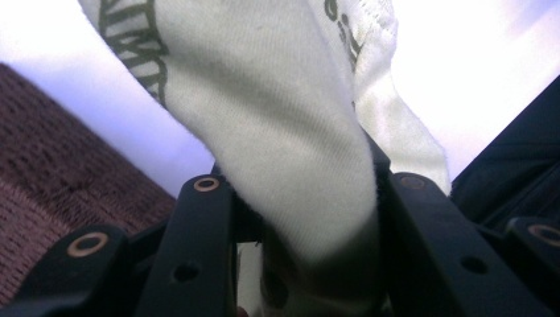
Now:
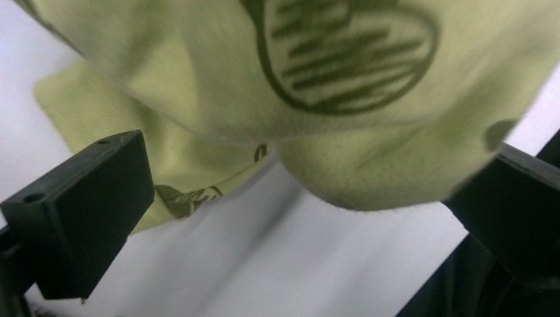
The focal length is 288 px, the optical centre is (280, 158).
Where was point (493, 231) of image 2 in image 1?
on the gripper
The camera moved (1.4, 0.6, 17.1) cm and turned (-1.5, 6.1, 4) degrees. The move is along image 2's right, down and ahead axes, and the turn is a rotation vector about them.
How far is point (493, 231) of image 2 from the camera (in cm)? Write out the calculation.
Same point in image 1: it moves with the camera, so can't triangulate
Depth by eye ≈ 6.9 cm
